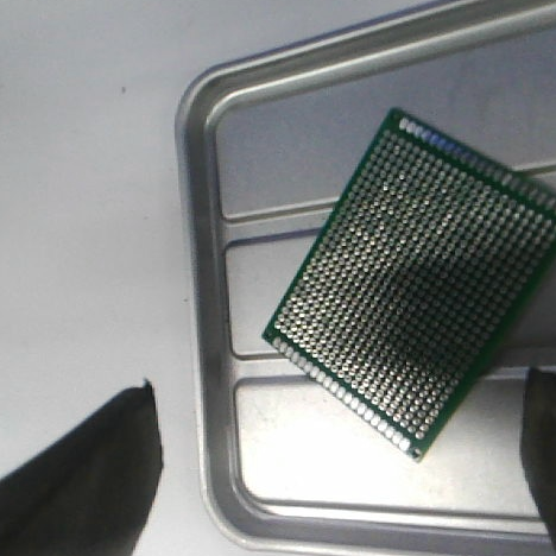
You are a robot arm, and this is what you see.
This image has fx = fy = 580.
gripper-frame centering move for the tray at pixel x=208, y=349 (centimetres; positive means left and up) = [4, -2]
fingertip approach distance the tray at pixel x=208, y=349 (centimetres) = 7
